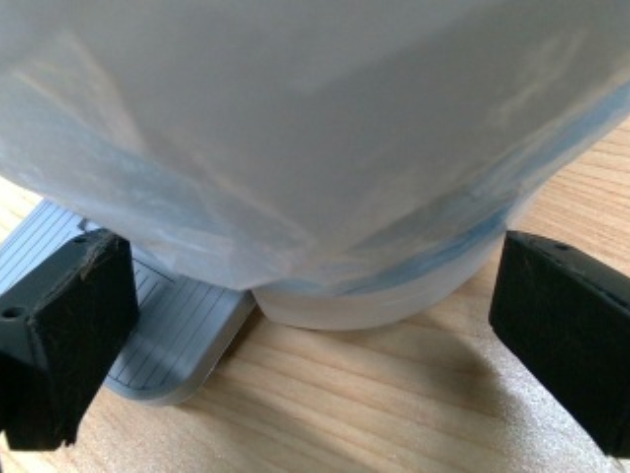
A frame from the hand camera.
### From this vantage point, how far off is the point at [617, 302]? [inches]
roughly 2.7in

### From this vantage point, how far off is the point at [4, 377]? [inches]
roughly 2.3in

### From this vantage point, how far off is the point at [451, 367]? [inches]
roughly 4.3in

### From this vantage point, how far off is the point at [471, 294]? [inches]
roughly 4.6in

